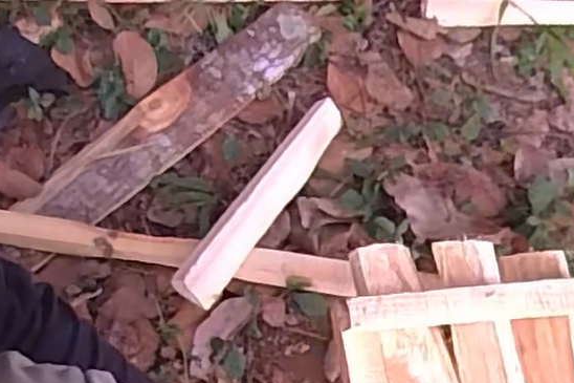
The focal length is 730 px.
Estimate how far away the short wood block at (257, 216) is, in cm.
90.3
